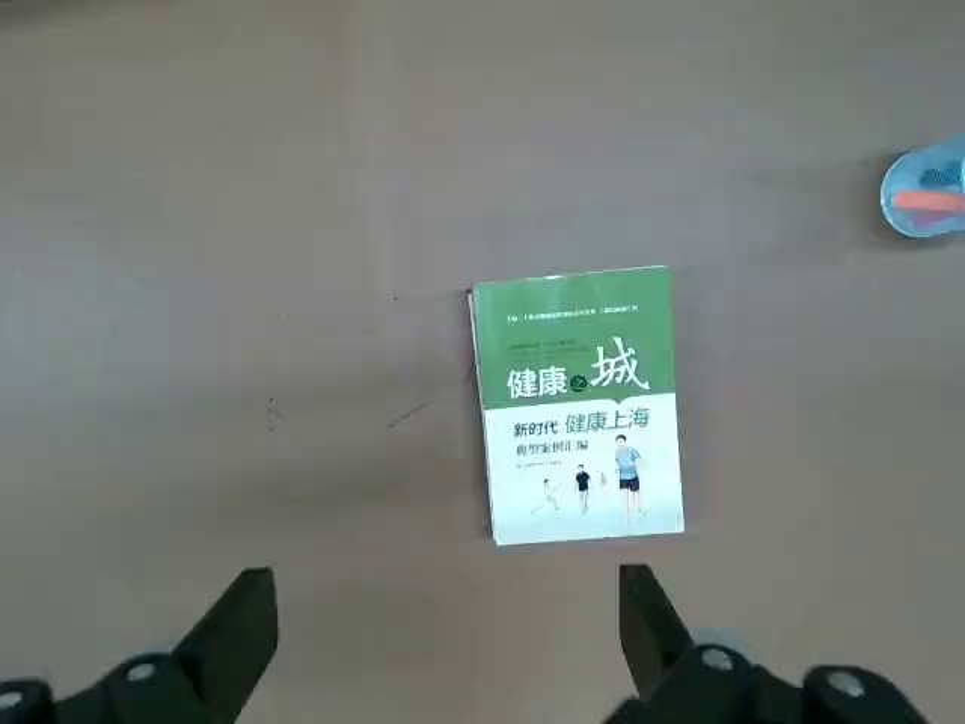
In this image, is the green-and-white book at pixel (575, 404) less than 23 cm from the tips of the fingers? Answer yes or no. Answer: No.
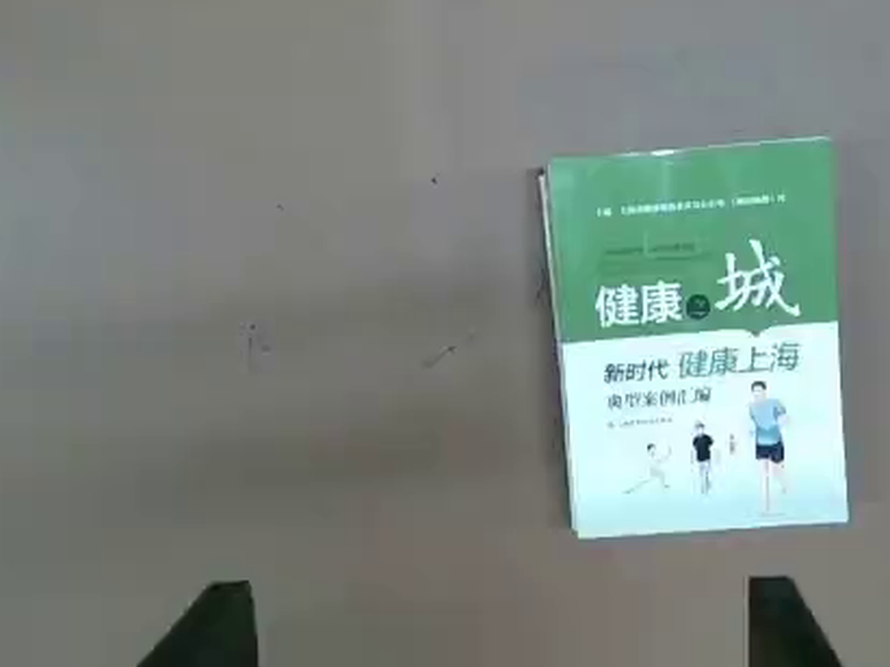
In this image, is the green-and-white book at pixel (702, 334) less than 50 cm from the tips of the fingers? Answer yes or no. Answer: Yes.
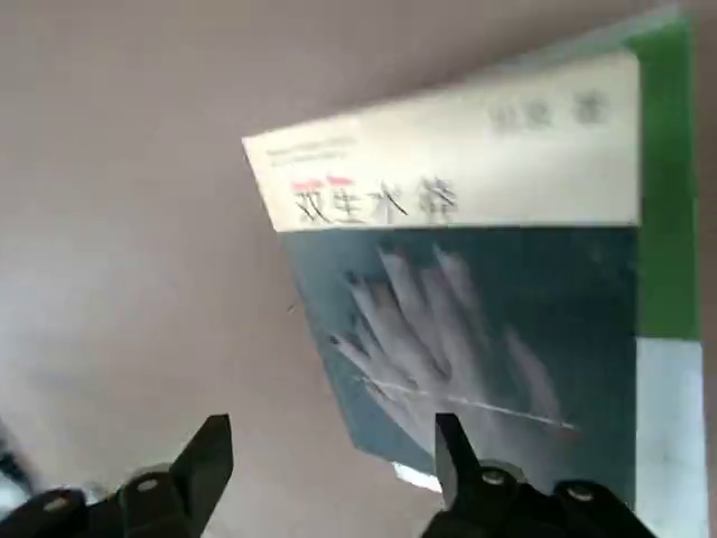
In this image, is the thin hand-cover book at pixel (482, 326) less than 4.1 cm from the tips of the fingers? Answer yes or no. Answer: No.
